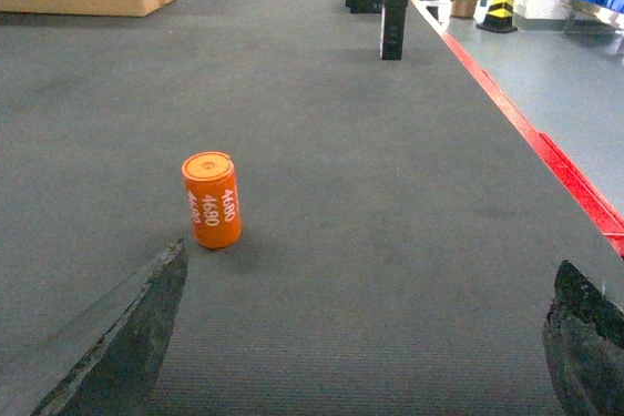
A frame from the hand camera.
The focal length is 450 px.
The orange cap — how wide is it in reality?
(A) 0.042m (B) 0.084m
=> A
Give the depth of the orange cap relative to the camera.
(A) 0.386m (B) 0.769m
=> A
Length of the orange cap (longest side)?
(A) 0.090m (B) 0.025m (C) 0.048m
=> A
